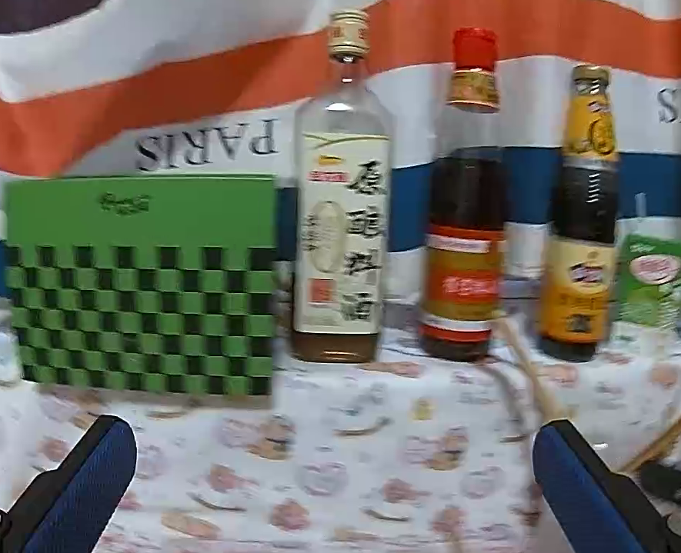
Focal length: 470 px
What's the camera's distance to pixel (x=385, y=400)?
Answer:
31.8cm
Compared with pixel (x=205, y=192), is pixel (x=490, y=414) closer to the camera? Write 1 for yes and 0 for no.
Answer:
0
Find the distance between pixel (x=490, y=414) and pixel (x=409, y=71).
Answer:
26.6cm
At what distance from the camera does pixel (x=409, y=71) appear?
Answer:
33.3cm
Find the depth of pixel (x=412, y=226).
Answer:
36.2cm
